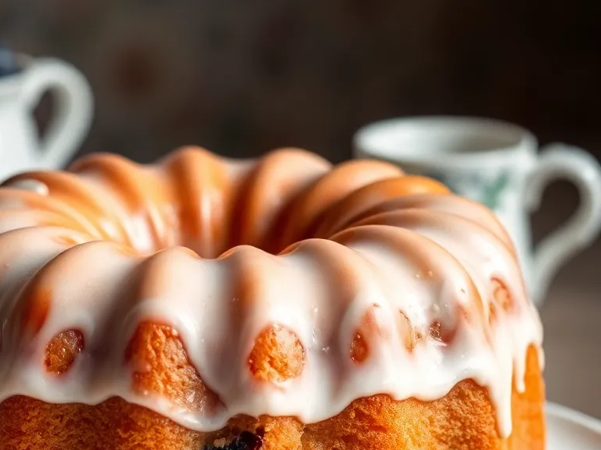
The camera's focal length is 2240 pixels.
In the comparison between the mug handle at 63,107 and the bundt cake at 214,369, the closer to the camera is the bundt cake.
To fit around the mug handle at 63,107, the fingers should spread 28 mm.
